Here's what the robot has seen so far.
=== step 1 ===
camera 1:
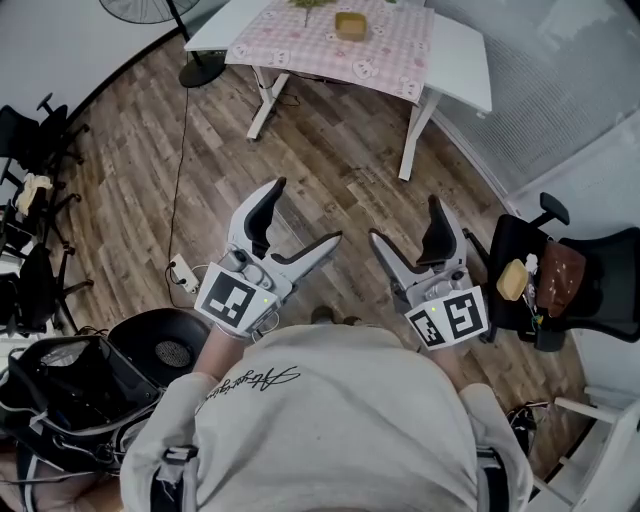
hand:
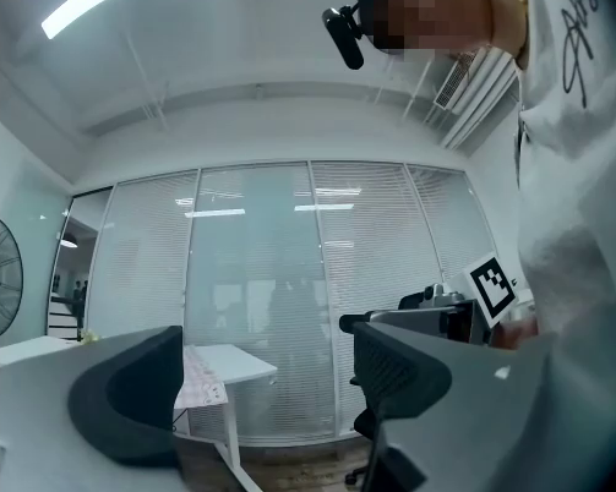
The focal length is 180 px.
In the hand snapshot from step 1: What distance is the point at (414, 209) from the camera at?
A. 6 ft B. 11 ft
A
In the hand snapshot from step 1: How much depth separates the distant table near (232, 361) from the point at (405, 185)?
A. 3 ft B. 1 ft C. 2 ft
A
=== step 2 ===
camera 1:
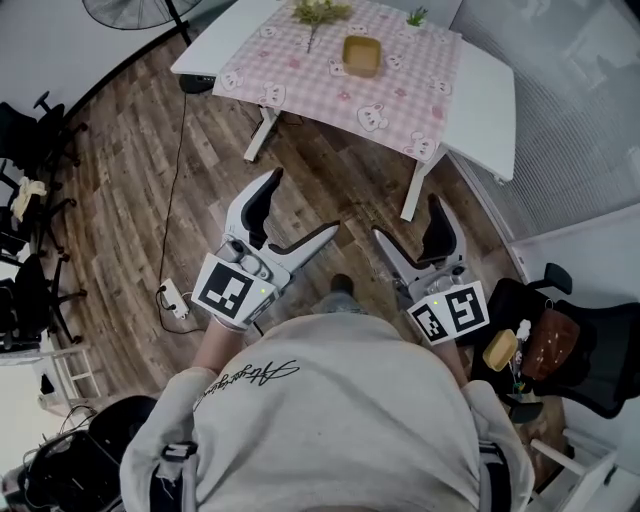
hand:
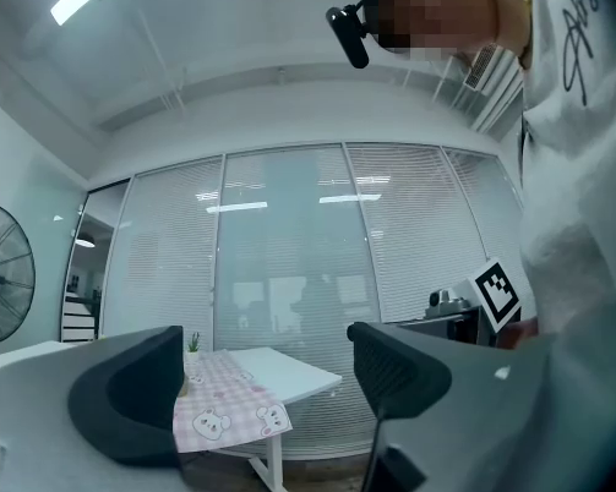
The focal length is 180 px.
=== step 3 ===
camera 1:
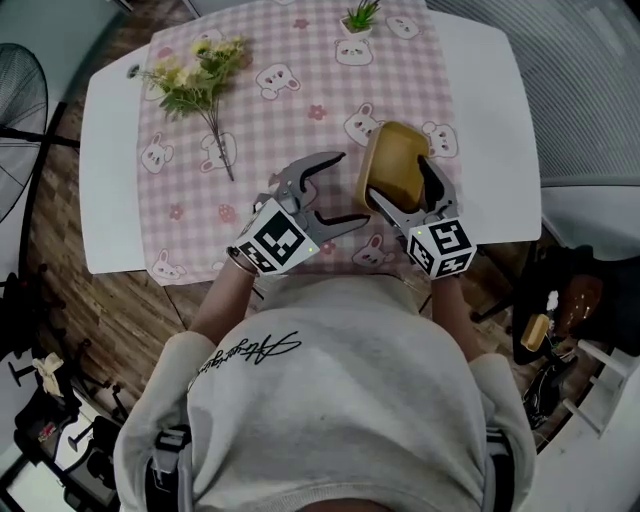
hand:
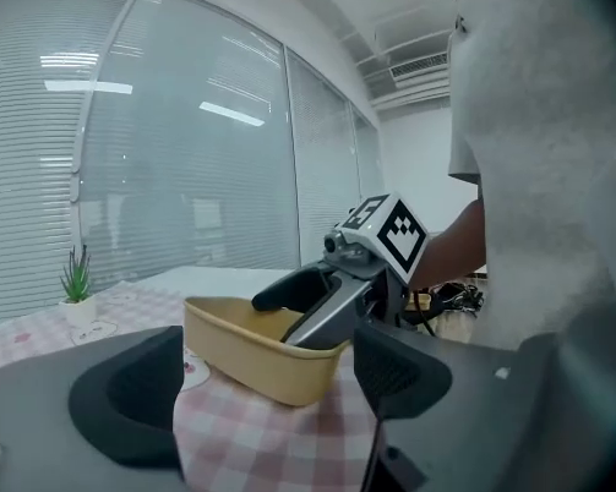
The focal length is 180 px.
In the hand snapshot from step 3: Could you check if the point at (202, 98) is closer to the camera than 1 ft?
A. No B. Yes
A
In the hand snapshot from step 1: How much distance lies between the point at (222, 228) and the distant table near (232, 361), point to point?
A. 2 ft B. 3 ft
B
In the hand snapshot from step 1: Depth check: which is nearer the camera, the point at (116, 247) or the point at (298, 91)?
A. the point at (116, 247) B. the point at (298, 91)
A
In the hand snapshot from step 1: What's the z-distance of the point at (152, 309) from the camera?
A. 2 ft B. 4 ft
B
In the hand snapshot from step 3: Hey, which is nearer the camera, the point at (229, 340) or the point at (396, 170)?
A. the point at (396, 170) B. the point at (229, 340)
B
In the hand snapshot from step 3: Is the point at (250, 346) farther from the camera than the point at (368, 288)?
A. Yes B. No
B
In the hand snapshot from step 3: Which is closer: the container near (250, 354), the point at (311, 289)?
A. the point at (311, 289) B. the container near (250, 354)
B
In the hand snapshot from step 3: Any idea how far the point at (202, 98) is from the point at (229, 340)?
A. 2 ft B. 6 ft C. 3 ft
C
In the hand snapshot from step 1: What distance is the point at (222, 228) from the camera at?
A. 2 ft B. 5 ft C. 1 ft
B
